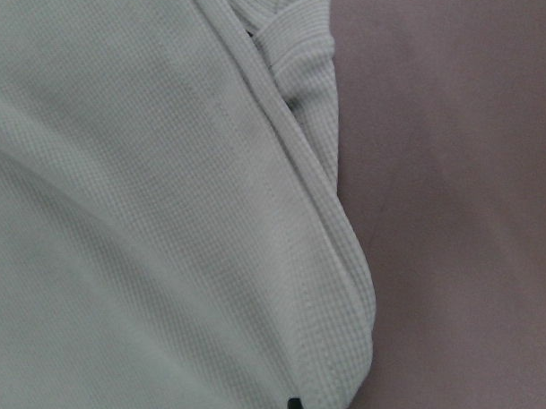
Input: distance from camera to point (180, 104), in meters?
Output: 0.183 m
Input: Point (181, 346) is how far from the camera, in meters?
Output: 0.181 m
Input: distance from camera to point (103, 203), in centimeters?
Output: 18.6 cm
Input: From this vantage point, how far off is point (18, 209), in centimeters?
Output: 20.1 cm
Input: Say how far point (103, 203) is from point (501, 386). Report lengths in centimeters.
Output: 19.1 cm
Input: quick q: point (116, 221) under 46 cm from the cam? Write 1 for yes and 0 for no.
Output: 1
